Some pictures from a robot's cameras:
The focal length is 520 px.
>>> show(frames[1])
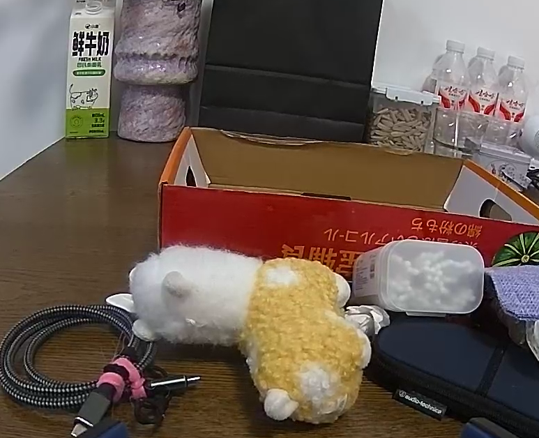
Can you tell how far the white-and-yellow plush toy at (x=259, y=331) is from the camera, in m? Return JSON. {"result_m": 0.247}
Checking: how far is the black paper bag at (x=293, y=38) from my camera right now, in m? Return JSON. {"result_m": 0.756}
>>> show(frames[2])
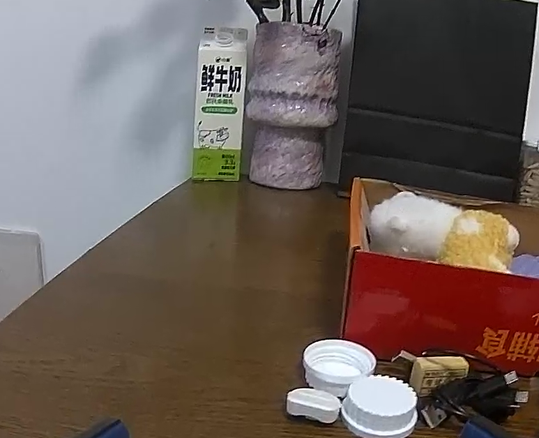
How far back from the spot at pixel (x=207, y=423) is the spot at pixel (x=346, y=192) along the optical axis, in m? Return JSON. {"result_m": 0.483}
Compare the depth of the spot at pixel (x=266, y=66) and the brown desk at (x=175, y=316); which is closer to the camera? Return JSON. {"result": "brown desk at (x=175, y=316)"}
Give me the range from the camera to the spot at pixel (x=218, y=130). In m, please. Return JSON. {"result_m": 0.766}
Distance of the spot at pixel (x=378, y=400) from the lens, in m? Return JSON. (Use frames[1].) {"result_m": 0.273}
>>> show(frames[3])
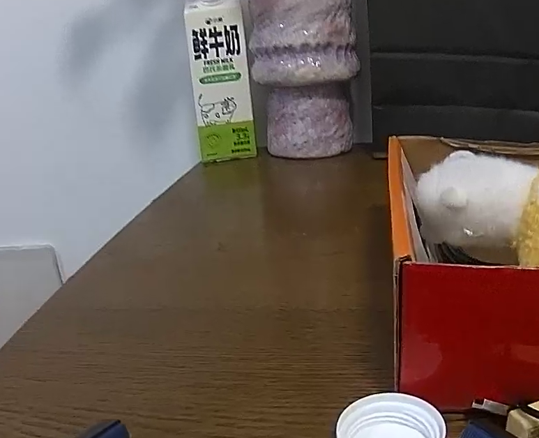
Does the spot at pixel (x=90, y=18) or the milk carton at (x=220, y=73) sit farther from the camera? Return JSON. {"result": "spot at pixel (x=90, y=18)"}
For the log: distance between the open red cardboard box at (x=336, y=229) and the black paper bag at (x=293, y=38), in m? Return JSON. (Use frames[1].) {"result_m": 0.477}
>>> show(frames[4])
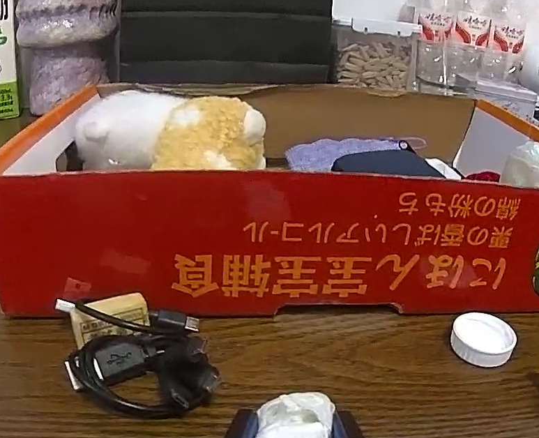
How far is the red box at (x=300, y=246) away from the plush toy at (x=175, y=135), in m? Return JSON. {"result_m": 0.109}
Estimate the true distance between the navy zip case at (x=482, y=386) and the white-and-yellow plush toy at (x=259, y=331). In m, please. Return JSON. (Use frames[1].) {"result_m": 0.124}
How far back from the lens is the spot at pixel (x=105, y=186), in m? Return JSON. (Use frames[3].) {"result_m": 0.841}
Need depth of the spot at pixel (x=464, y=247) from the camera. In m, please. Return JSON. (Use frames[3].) {"result_m": 0.284}
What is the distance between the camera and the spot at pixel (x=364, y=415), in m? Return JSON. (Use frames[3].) {"result_m": 0.187}
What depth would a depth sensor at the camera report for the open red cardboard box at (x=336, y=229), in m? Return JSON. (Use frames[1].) {"result_m": 0.372}
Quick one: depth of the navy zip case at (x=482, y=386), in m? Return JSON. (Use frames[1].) {"result_m": 0.252}
